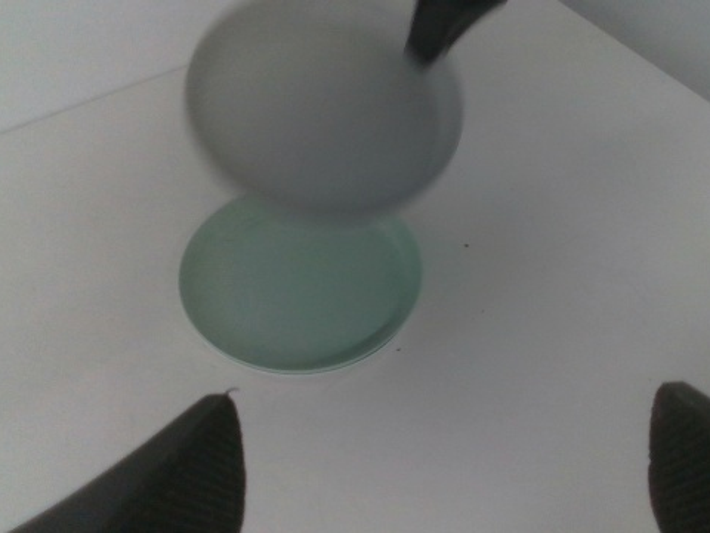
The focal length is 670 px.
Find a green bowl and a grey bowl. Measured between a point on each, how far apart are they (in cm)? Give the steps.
Green bowl: at (299, 289), depth ≈ 53.0 cm
Grey bowl: at (327, 105), depth ≈ 41.6 cm
Offset across the image ≈ 12.4 cm
Depth offset = 53.0 - 41.6 = 11.4 cm
Distance = √(offset across the image² + depth offset²) = √(12.4² + 11.4²) = 16.8 cm
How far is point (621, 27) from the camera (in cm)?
94.5
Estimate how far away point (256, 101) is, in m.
0.410
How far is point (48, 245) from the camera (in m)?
0.538
